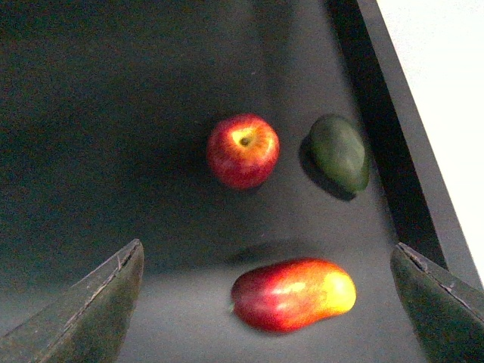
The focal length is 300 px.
the dark green fruit at pixel (x=339, y=153) side relative to gripper (left/right):
right
the dark green fruit at pixel (x=339, y=153) ahead of fingertips along the gripper's axis:
0.231 m
the red-yellow oblong fruit at pixel (x=294, y=293) target offset from fingertips:
0.040 m right, 0.154 m down, 0.113 m forward
the apple left-right offset from the gripper axis:
0.008 m left
approach-axis distance from the gripper tips to the apple:
0.211 m
